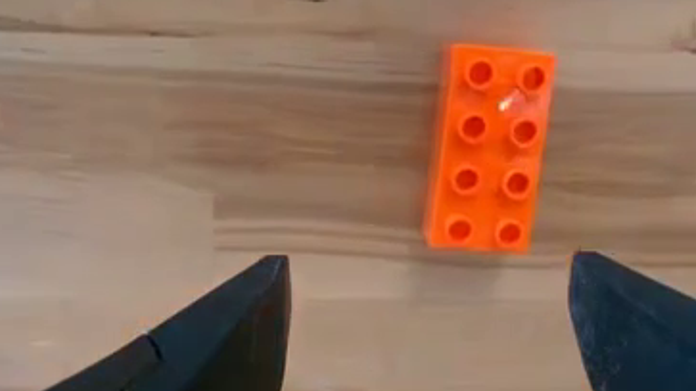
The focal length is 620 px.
I want to know how far point (x=533, y=344) is from the camera.

22.8 centimetres.

Is point (x=668, y=219) set back farther from the camera than the long orange brick at (x=491, y=144)? Write 1 for yes and 0 for no.

1

How far away from the viewer does point (x=267, y=276) sit?

9.5 centimetres.

Point (x=668, y=219) from the long orange brick at (x=491, y=144), distance?

8.1 centimetres.

How far is point (x=484, y=330) located from point (x=340, y=321)?

5.2 centimetres.

Please tell me the depth of point (x=162, y=309) as seen from the camera.

22.1 centimetres.

How far does point (x=340, y=321) lie from the point of view of this shot?

22.4 centimetres.

depth from camera for point (x=484, y=330)

22.6 centimetres.

